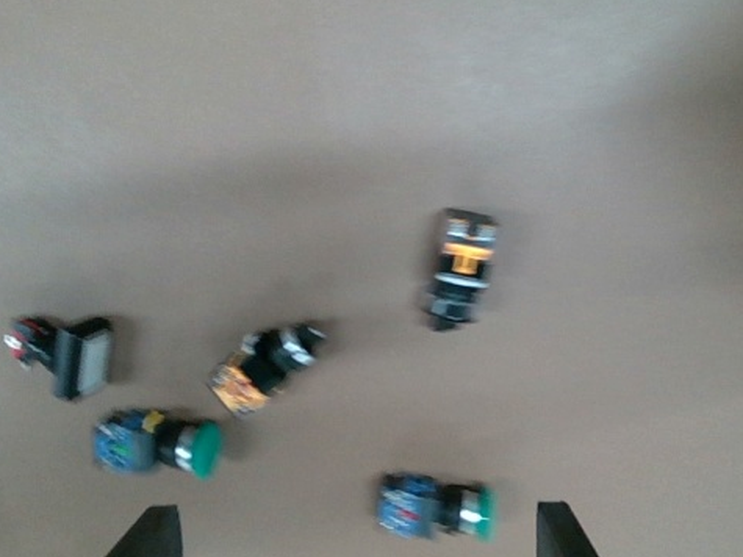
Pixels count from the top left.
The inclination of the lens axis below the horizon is 75°.
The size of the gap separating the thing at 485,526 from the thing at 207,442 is 7.2 inches.
